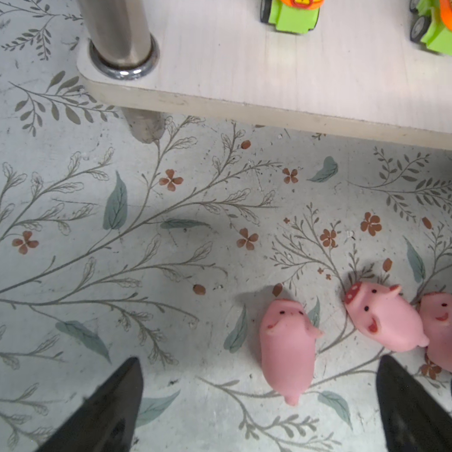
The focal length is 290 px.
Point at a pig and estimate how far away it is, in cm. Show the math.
Location: (384, 317)
Edges: (362, 333), (409, 302)
Span in pixels = sqrt((409 - 362)^2 + (333 - 302)^2) = 56 px
Physical span: about 3.3 cm
Distance from the camera = focal length * physical span / span in pixels = 290 * 3.3 / 56 = 17.1 cm
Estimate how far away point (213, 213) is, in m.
0.193
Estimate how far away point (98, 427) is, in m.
0.069
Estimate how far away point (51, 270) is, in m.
0.165
